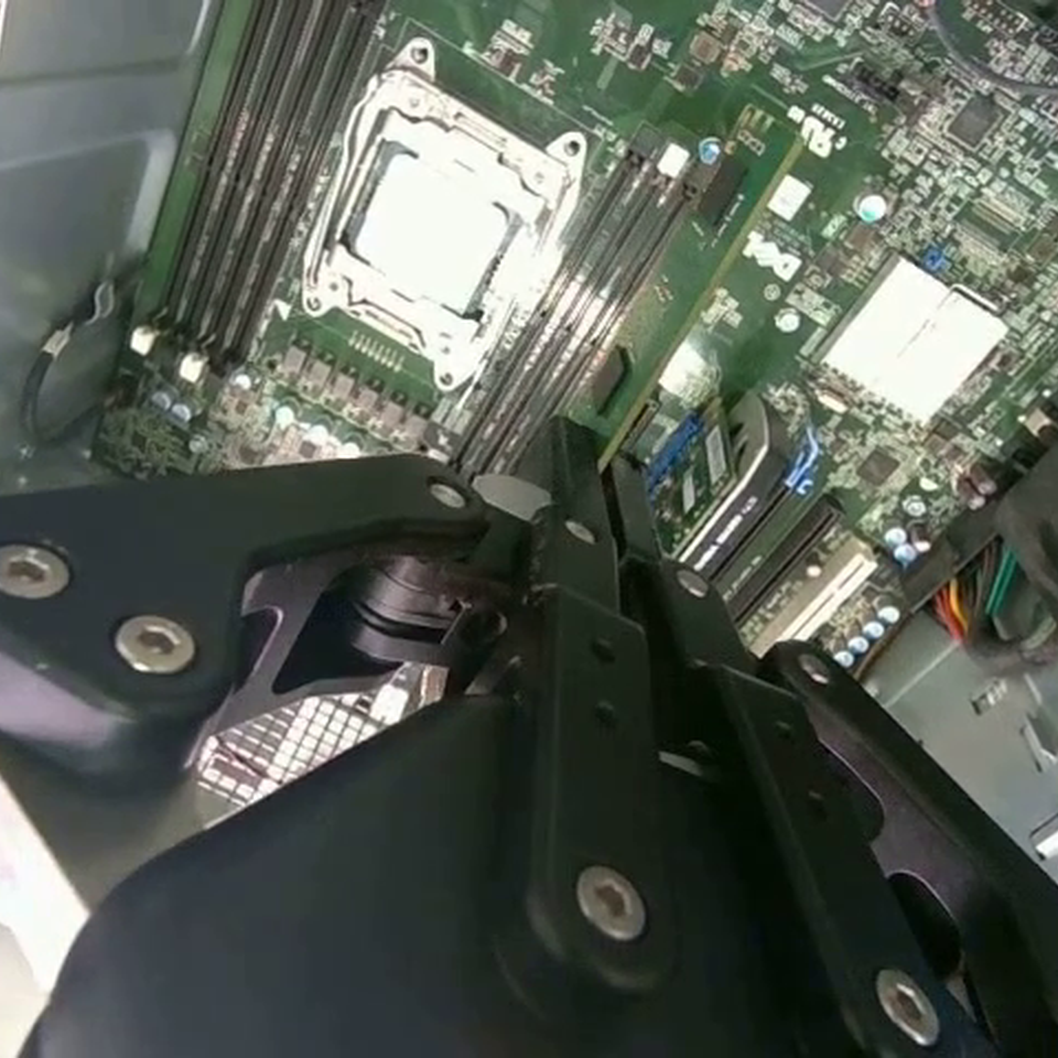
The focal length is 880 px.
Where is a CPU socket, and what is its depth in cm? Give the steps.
Location: (441, 221)
Endpoints: (371, 325), (494, 122)
Span in the image = √((494 - 371)² + (325 - 122)²) = 237 px
Real span ≈ 8.3 cm
Distance = focal length × real span / span in the image = 880 × 8.3 / 237 = 30.8 cm
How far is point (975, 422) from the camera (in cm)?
30.7
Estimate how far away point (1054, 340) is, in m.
0.289
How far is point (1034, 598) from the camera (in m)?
0.286
